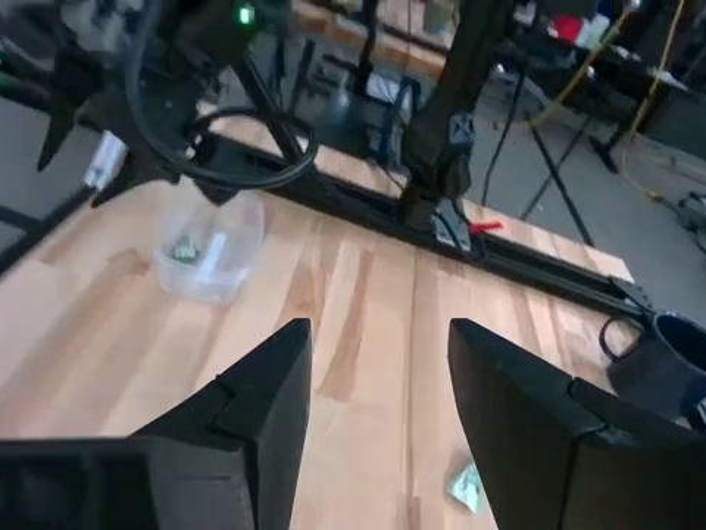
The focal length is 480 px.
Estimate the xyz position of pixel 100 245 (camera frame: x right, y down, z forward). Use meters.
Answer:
(-0.248, -0.020, 0.465)

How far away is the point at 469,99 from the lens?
1.793 ft

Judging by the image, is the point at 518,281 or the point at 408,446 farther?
the point at 518,281

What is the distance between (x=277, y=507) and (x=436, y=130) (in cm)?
54.5

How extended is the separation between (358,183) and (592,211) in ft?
9.468

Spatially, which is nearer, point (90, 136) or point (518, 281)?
point (90, 136)

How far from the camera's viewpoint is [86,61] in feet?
1.041

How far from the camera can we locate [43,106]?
60.7 centimetres

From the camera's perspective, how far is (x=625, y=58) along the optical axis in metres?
3.744

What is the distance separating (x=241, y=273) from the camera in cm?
44.9

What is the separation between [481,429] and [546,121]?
4.619 m

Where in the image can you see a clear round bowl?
(209, 253)

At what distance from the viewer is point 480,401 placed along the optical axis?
9.3 centimetres

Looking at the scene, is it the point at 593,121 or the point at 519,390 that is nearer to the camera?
the point at 519,390

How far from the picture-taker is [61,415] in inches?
13.13

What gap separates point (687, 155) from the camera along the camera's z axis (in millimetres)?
4301

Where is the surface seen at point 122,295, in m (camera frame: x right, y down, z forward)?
(-0.209, 0.027, 0.430)

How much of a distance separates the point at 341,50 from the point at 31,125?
1.069m
